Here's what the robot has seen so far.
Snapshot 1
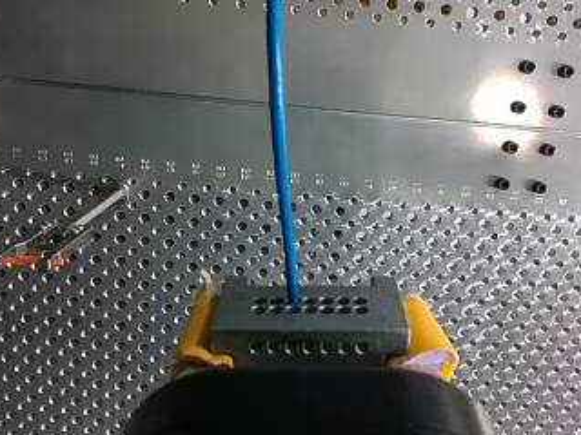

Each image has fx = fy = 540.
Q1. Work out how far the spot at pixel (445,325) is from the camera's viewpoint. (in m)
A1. ~0.478 m

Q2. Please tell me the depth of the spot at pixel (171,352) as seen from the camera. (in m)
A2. ~0.486 m

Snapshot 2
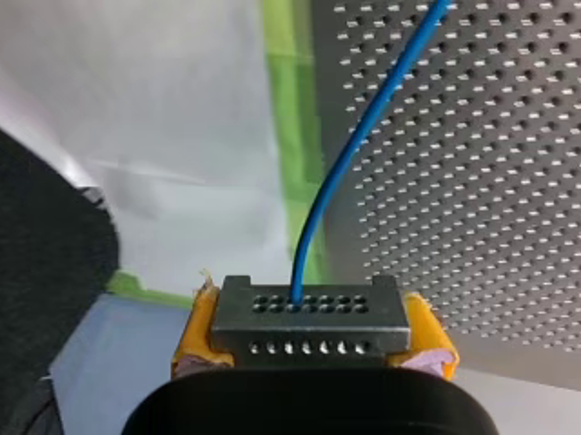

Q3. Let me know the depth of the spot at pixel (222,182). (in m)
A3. ~0.574 m

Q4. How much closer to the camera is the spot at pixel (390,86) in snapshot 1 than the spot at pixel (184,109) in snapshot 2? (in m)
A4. 0.111 m

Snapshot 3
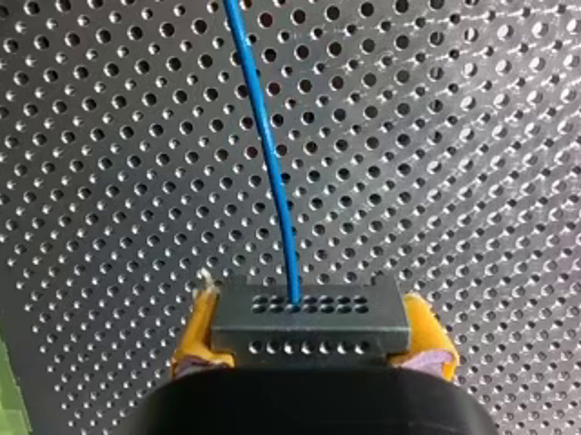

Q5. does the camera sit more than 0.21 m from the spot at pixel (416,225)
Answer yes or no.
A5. Yes

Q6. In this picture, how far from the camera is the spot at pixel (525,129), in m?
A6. ~0.347 m

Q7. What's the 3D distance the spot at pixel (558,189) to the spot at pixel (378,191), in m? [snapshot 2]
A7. ~0.149 m

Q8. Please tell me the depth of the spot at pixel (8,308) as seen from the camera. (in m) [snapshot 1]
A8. ~0.476 m

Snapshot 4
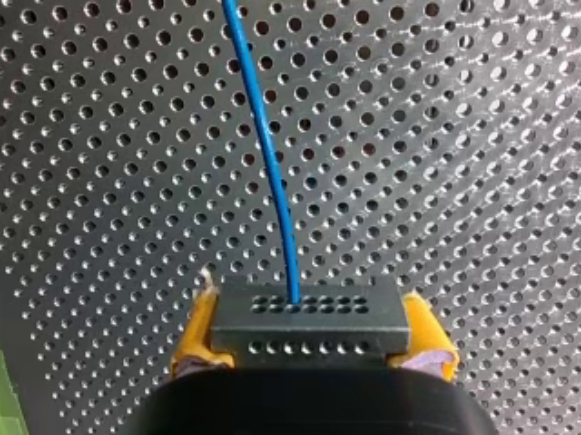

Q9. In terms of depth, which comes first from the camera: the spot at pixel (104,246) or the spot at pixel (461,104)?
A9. The spot at pixel (461,104)

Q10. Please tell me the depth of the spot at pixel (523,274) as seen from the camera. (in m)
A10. ~0.390 m

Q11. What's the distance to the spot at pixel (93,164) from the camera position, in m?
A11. ~0.375 m

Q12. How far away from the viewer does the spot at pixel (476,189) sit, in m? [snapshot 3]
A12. ~0.365 m

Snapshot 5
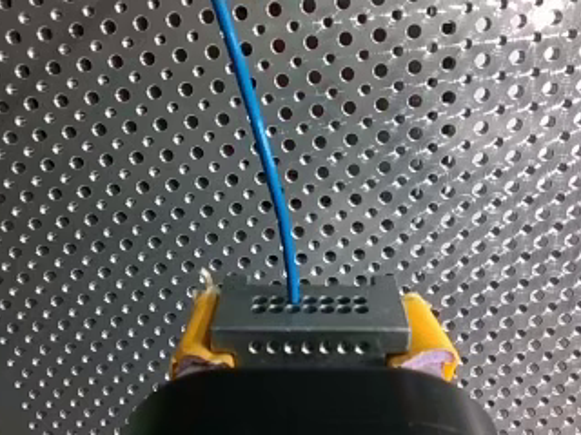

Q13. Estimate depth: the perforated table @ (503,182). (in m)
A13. ~0.351 m

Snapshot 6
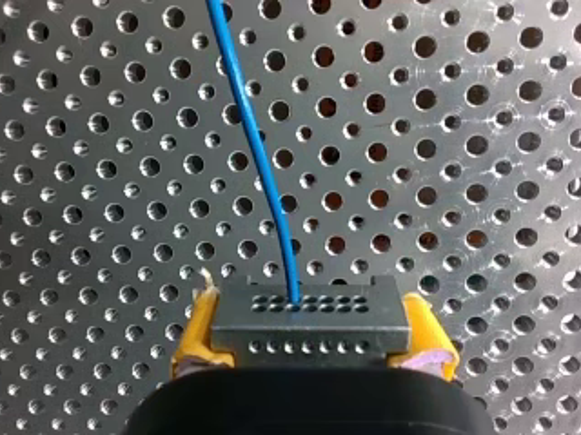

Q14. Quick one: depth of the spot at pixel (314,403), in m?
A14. ~0.078 m

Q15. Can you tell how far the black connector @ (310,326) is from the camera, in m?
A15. ~0.111 m

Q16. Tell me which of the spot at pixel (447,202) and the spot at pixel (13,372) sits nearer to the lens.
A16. The spot at pixel (447,202)

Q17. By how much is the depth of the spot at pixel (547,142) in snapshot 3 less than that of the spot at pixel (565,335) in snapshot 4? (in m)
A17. 0.053 m

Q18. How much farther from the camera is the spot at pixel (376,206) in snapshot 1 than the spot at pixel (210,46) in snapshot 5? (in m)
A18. 0.114 m

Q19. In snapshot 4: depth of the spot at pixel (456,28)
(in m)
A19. ~0.325 m

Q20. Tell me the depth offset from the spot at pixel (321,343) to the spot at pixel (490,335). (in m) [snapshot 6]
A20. ~0.131 m

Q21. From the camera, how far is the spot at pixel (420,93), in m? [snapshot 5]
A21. ~0.336 m

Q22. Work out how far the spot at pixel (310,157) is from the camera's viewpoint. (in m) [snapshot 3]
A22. ~0.364 m

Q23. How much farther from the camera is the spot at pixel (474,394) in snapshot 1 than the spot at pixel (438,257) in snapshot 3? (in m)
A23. 0.109 m

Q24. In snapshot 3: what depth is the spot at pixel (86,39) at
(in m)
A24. ~0.343 m

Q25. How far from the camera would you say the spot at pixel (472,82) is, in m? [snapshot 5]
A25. ~0.331 m

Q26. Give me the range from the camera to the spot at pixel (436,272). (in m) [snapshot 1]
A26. ~0.464 m

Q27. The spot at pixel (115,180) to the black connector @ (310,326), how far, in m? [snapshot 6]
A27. ~0.165 m

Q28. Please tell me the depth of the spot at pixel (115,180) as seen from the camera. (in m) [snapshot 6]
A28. ~0.248 m

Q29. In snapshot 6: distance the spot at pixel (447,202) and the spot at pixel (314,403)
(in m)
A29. ~0.169 m

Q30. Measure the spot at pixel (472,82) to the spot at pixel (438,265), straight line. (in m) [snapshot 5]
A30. ~0.122 m

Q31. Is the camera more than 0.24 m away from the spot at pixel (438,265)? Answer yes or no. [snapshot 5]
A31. Yes

